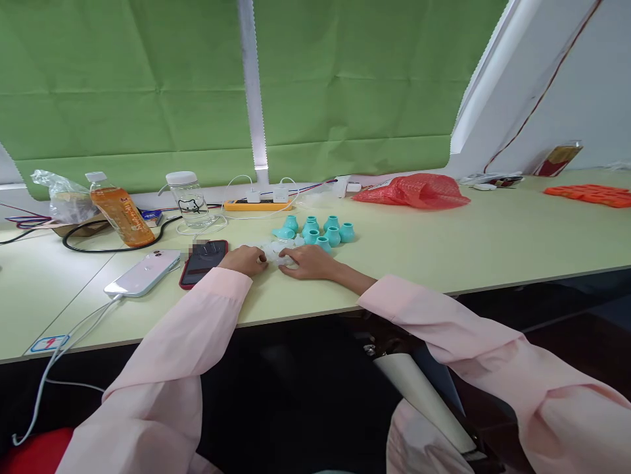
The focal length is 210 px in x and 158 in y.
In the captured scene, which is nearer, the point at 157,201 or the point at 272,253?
the point at 272,253

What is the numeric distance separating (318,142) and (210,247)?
549 mm

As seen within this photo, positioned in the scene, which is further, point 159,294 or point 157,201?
point 157,201

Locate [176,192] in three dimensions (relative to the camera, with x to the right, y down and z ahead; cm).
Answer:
(-33.2, -14.2, 44.5)

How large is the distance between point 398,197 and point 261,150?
46.4cm

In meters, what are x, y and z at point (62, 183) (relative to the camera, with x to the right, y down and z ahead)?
(-0.669, -0.190, 0.426)

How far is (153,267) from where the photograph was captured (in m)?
0.347

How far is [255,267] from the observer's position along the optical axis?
32.8 centimetres

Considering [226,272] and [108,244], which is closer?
[226,272]

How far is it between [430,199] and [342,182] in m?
0.276

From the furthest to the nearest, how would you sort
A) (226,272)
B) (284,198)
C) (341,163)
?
(341,163), (284,198), (226,272)

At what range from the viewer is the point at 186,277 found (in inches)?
12.97

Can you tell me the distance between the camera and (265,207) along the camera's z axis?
0.633 m

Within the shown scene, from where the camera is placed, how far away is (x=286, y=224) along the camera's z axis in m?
0.493

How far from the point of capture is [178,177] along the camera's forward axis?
1.397ft

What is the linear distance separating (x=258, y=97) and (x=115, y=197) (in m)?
0.538

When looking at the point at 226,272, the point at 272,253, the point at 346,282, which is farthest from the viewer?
the point at 272,253

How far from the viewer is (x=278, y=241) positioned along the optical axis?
455 mm

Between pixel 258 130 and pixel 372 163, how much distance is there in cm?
41.8

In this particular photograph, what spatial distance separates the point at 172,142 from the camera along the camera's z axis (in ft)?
1.780

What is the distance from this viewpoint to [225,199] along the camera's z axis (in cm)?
63.1

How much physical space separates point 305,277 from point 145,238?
393mm

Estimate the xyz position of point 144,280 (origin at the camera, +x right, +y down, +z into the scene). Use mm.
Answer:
(-304, 105, 317)
